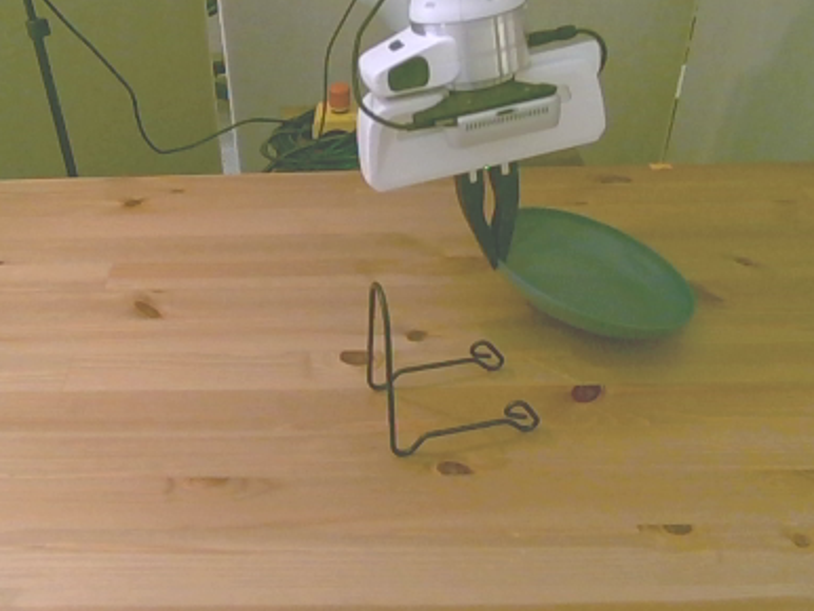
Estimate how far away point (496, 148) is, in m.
0.661
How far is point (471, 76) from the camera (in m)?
0.610
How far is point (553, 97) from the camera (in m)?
0.653
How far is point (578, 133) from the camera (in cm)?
66.6
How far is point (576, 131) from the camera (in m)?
0.665
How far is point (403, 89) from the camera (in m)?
0.615
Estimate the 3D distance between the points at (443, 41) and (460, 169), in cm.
11.0
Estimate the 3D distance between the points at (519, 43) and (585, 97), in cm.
8.2
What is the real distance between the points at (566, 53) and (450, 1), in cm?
11.5
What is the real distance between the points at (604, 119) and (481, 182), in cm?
10.8
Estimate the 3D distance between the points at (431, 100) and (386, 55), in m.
0.051
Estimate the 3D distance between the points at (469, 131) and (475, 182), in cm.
4.7
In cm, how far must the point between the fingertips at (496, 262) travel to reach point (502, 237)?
3.1
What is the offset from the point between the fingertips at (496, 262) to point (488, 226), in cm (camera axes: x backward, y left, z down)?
2.8, 1.3, -3.1
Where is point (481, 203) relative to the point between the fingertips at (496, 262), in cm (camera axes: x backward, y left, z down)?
3.7, 2.0, -5.0
